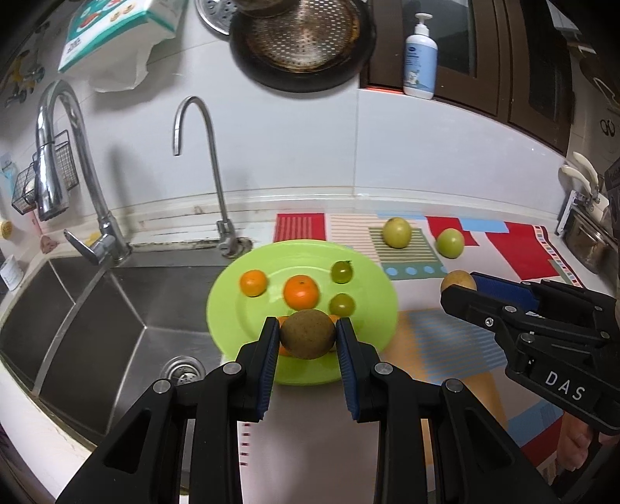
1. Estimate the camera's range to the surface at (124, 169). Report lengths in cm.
Roughly 37 cm.
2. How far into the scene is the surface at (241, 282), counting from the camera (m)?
It's 0.27 m away.
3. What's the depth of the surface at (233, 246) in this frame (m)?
Around 0.38 m.
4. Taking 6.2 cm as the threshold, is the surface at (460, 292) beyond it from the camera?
Yes.
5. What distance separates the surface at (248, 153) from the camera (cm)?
Estimated at 38 cm.
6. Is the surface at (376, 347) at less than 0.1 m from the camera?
No.
